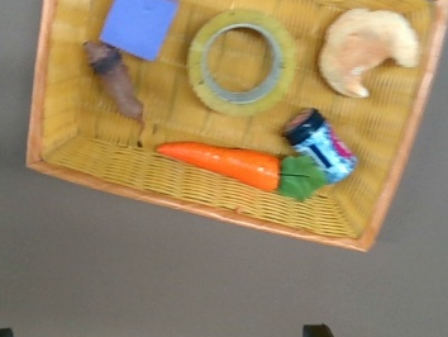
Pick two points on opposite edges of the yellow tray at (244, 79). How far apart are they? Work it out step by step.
Real span: about 39.7 cm
Edge pixels: (41, 26), (418, 125)
Span in the image = sqrt((418 - 41)^2 + (125 - 26)^2) = 390 px
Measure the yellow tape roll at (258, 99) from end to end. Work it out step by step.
Real span: about 11.1 cm
Edge pixels: (187, 62), (295, 62)
Span in the image = 295 - 187 = 108 px
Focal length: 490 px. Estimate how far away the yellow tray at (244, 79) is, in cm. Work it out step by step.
Distance = focal length * real span / span in the image = 490 * 39.7 / 390 = 49.9 cm
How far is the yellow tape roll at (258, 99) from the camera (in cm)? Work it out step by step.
Distance = focal length * real span / span in the image = 490 * 11.1 / 108 = 50.4 cm
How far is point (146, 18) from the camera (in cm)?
48.3
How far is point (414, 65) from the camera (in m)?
0.499
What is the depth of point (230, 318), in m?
0.642
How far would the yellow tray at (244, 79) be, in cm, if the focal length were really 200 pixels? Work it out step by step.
Distance = focal length * real span / span in the image = 200 * 39.7 / 390 = 20.4 cm
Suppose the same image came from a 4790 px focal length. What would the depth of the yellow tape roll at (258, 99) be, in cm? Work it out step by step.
Distance = focal length * real span / span in the image = 4790 * 11.1 / 108 = 492.3 cm
